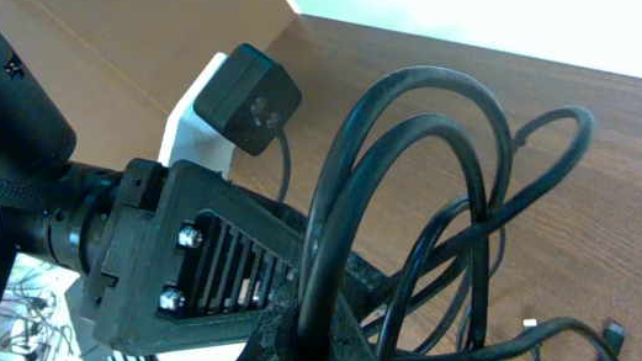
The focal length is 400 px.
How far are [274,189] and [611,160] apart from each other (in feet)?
1.66

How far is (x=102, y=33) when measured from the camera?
769 mm

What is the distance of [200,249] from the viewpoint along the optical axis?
0.467 ft

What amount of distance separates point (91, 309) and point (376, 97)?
128mm

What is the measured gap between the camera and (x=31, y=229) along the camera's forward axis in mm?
194

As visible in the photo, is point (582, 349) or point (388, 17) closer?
point (582, 349)

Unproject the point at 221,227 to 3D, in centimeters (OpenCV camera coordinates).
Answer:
(-3.6, 1.7, 14.4)

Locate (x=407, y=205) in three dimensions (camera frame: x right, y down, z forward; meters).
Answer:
(0.124, 0.035, 0.583)

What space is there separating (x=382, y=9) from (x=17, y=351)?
8.710ft

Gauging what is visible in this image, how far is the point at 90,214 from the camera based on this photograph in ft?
0.60

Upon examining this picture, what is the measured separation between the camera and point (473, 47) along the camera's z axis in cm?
67.9

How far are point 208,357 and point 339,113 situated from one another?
0.47 m

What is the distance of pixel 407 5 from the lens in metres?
0.71

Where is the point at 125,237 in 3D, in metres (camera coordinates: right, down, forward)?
(-0.071, 0.020, 0.145)

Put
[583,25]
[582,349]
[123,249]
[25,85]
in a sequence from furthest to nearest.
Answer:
[583,25], [582,349], [25,85], [123,249]

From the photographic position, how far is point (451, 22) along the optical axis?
67.1 centimetres

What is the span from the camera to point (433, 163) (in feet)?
1.97

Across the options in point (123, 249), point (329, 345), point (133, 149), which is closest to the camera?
point (329, 345)

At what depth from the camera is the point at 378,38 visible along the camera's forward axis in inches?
32.35

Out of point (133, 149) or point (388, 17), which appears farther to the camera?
point (133, 149)

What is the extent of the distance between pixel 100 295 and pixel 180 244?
3.6 centimetres

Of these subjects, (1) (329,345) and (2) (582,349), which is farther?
(2) (582,349)

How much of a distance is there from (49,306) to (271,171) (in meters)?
2.29
